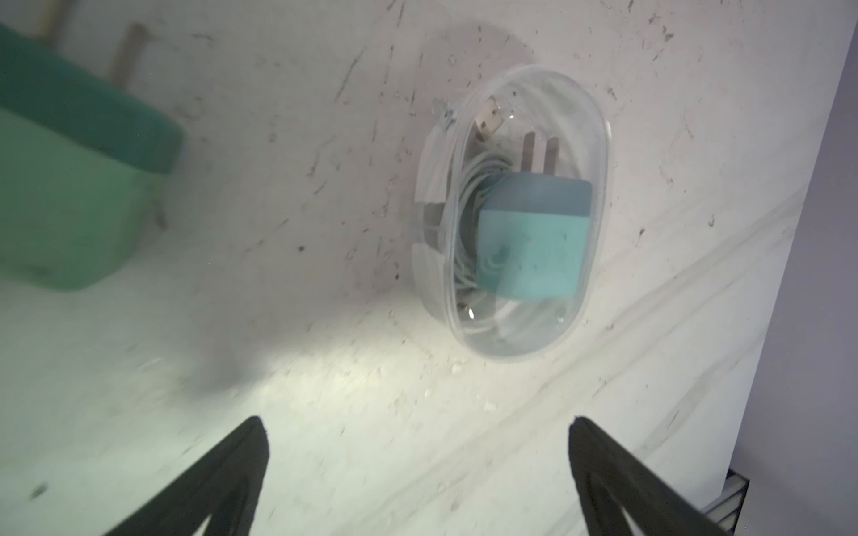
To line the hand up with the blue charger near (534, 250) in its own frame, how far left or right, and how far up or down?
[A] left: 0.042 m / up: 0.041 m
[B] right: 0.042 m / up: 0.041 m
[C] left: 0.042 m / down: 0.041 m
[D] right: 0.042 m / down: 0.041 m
B

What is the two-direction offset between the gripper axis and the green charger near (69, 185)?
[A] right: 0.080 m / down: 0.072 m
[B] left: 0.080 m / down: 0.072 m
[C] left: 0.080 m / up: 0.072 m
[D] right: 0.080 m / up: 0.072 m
C

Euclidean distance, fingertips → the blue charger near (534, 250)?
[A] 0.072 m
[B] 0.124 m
A

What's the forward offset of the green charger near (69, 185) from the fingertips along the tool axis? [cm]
0.7 cm.

